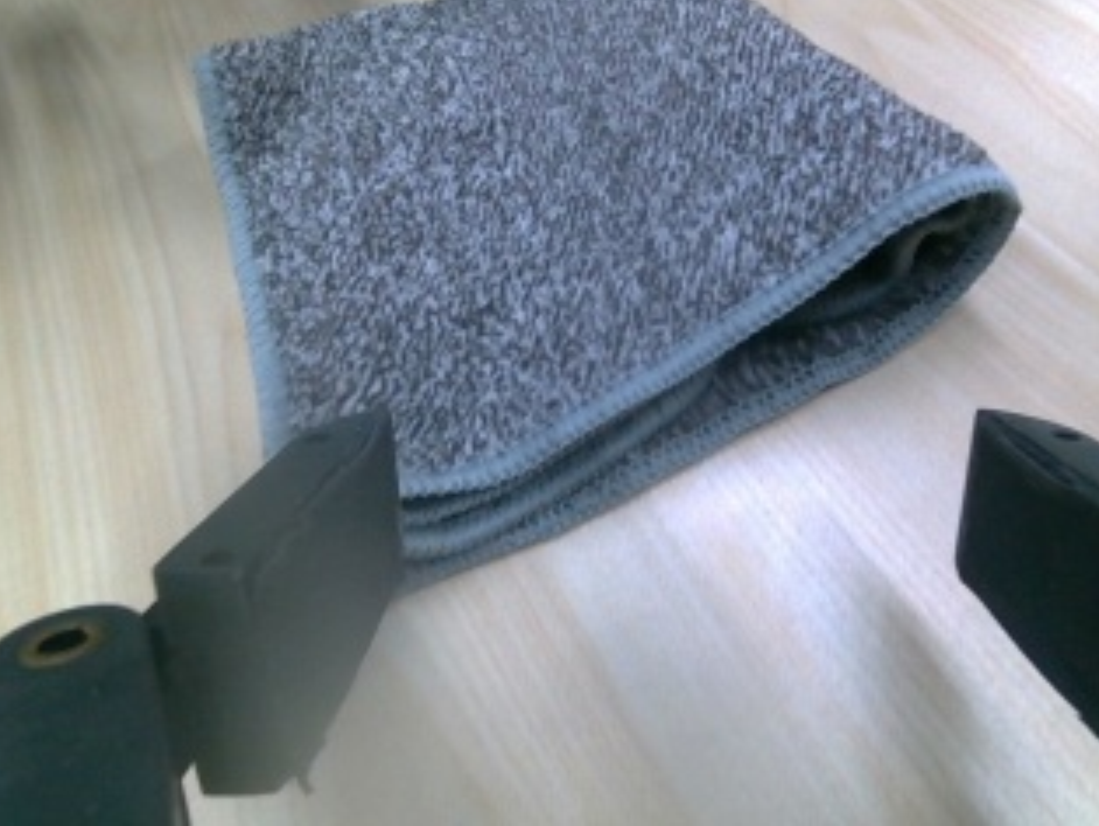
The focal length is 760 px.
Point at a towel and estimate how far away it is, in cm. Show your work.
Location: (575, 211)
Opposite edges: (251, 333), (976, 147)
Span in the image = √((976 - 251)² + (333 - 147)²) = 748 px
Real span ≈ 13.5 cm
Depth = focal length × real span / span in the image = 760 × 13.5 / 748 = 13.7 cm
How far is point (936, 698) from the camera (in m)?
0.115
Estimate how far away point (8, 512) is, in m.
0.157
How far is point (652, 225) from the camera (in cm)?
14.3
